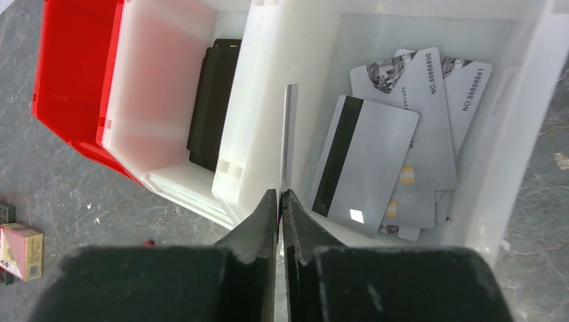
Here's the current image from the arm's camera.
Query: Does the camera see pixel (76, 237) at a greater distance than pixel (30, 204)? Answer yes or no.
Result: No
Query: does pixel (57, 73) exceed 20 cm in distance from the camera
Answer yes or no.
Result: Yes
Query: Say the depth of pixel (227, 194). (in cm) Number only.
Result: 15.6
